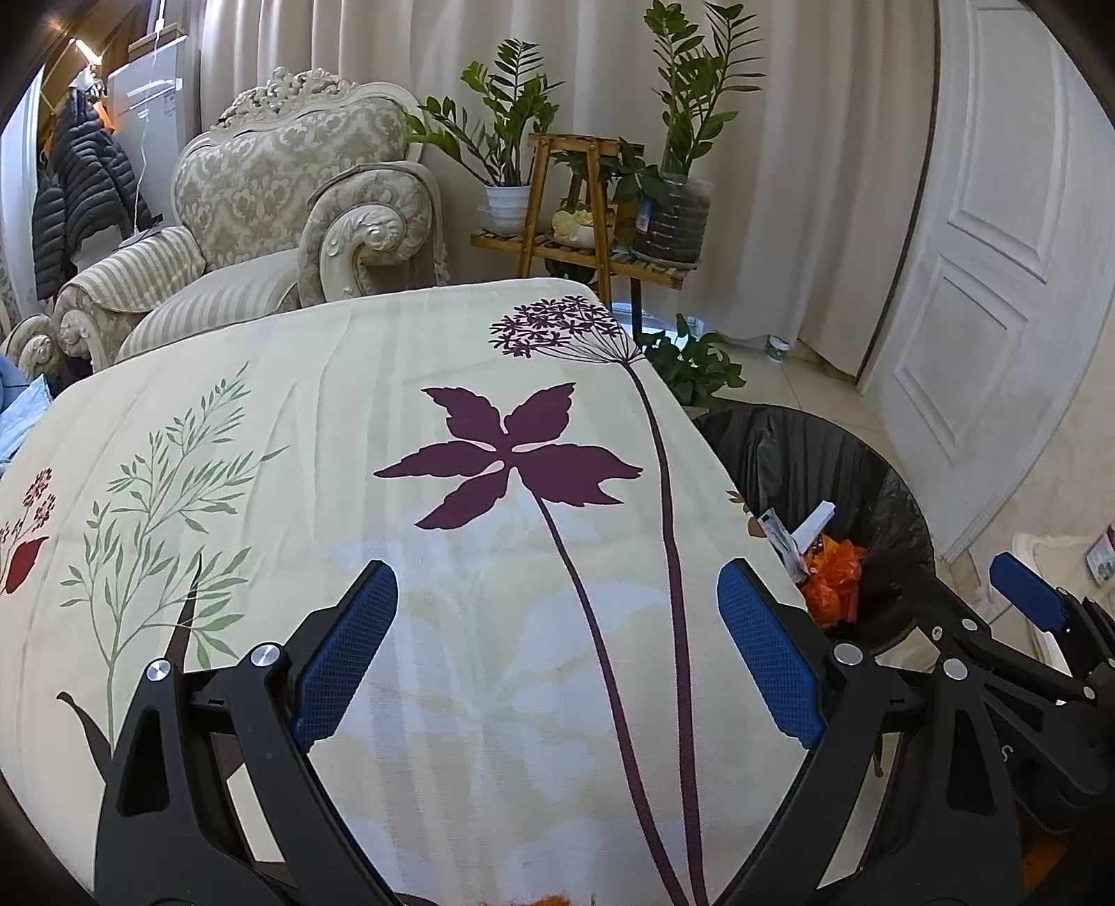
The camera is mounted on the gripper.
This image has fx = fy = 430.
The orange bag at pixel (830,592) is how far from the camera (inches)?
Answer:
That's 11.5in.
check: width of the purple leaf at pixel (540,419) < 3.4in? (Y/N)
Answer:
Y.
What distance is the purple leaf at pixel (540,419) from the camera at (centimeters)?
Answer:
The purple leaf at pixel (540,419) sits about 25.0cm away.
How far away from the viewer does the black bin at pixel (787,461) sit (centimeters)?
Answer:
I'd estimate 38.9cm.
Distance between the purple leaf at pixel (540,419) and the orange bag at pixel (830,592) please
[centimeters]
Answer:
I get 27.5cm.
